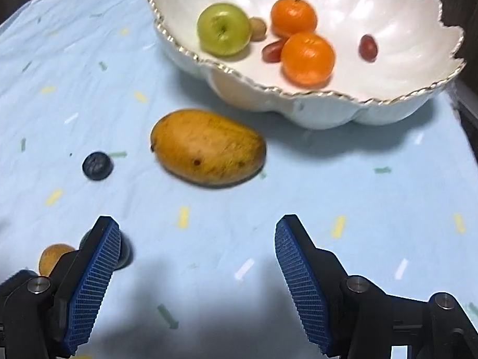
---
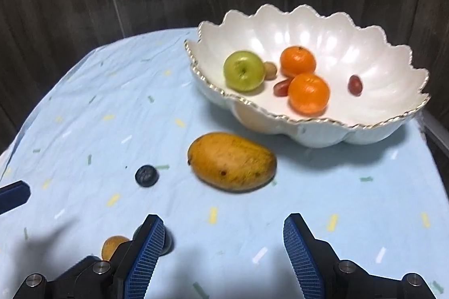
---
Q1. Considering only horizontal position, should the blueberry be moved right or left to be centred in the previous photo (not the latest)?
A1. Right.

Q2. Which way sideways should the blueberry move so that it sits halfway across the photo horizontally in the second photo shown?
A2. Right.

